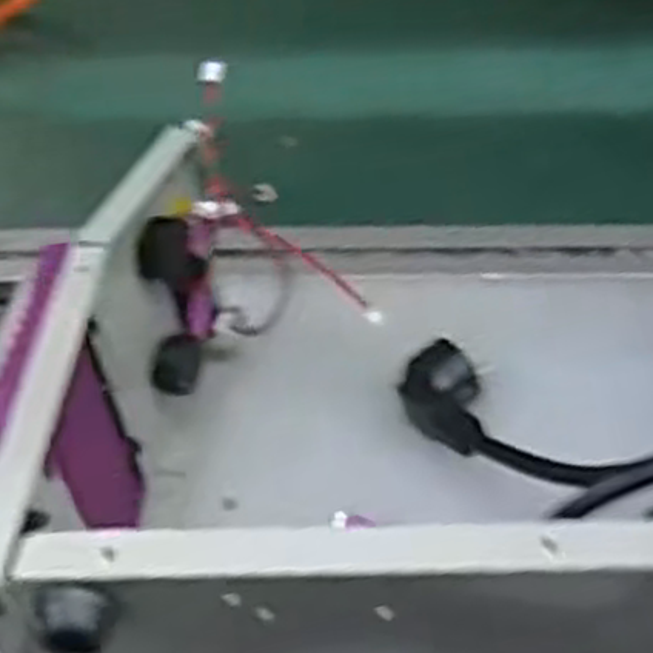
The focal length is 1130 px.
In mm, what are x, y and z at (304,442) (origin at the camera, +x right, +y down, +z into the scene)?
(-9, 54, 553)

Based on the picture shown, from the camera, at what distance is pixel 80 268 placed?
17.25 inches

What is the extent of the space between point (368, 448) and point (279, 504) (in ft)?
0.157

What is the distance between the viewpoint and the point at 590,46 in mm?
754

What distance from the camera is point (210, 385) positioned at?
581 mm

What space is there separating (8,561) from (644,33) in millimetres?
566

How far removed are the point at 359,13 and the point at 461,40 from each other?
78 millimetres

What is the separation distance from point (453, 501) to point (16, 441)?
20.0 cm

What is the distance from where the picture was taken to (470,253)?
2.118ft

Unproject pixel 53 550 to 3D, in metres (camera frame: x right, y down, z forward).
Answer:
(-0.079, 0.064, 0.351)

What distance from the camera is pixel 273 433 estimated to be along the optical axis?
560 millimetres

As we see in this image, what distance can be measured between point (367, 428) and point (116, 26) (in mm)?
407

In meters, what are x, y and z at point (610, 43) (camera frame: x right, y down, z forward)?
(0.196, -0.195, 0.749)

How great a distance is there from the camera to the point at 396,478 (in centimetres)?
52.3

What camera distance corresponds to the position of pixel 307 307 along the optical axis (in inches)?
23.70

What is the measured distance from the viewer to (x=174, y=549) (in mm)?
352

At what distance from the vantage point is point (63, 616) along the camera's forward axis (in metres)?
0.350
